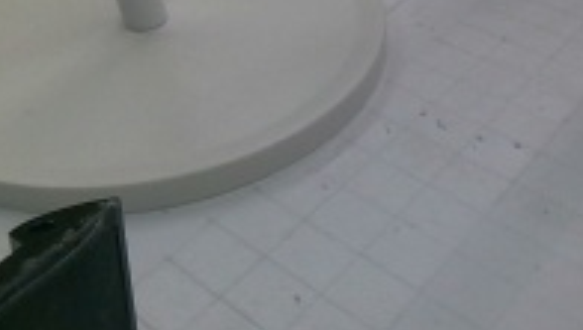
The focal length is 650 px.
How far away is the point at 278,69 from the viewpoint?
265 millimetres

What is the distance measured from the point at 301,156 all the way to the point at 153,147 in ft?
0.17

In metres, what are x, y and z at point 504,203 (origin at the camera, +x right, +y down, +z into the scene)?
(0.075, 0.013, 0.219)

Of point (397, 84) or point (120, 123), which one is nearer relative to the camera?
point (120, 123)

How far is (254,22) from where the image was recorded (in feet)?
0.96

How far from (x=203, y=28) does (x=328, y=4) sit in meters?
0.06

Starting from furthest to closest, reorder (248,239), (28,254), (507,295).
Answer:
(248,239)
(507,295)
(28,254)

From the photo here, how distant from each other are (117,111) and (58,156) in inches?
1.12

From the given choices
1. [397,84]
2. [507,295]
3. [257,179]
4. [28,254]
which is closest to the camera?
[28,254]

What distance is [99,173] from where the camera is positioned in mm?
225

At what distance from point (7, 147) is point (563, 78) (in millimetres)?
222

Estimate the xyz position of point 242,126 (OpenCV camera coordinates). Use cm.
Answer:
(-1.7, -1.4, 24.0)

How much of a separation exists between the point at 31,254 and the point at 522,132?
206mm

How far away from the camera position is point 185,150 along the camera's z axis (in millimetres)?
232

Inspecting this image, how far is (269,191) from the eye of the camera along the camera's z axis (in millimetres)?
230

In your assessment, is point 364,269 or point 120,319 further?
point 364,269

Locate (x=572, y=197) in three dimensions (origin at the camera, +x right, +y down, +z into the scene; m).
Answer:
(0.100, 0.011, 0.219)

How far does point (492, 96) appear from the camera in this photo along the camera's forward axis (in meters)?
0.27

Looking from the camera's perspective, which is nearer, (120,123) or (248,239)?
(248,239)

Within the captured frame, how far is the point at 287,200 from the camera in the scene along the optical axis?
0.743 feet

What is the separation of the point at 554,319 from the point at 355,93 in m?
0.12

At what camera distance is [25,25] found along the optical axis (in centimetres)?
29.9

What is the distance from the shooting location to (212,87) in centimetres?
25.8
